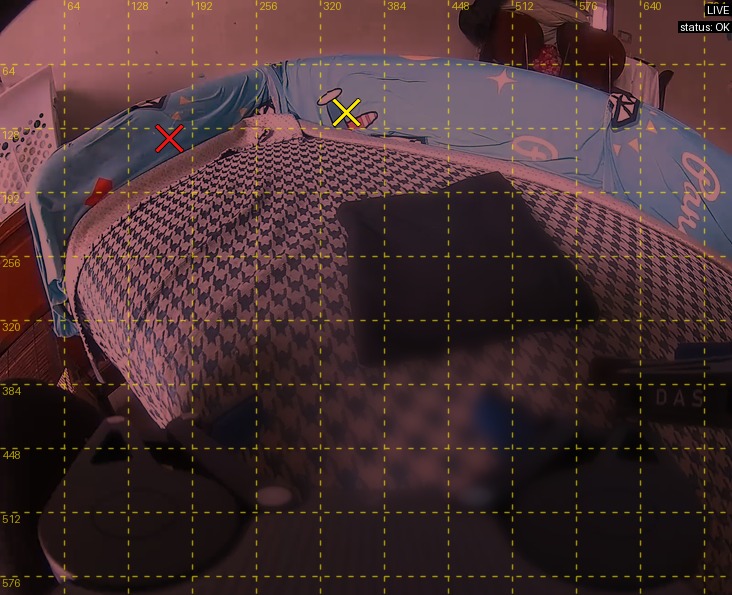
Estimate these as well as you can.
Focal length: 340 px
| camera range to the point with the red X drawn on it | 48 cm |
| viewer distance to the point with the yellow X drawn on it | 61 cm |
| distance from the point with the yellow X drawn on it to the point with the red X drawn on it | 36 cm |
